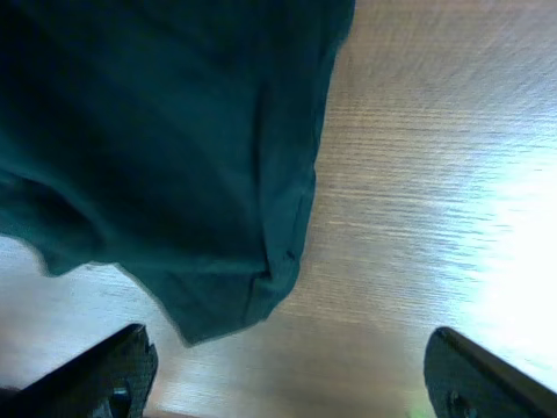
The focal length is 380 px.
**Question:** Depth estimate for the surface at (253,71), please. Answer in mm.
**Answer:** Estimated at 155 mm.

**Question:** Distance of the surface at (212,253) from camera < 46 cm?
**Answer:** yep

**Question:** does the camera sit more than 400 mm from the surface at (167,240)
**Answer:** nope

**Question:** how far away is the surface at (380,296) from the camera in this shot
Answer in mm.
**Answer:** Looks like 195 mm.

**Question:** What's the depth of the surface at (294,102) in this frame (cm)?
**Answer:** 15.6 cm, roughly.

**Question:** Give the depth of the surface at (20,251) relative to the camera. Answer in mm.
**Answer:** Somewhere near 248 mm.

